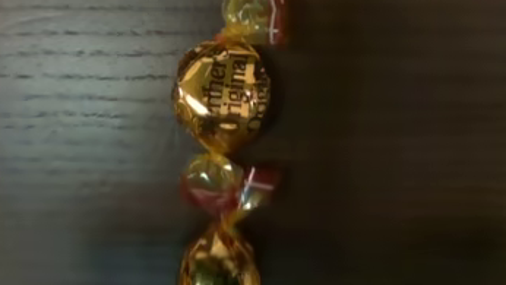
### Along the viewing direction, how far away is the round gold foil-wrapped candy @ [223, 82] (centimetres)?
10.4

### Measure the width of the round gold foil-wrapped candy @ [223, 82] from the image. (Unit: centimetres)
2.1

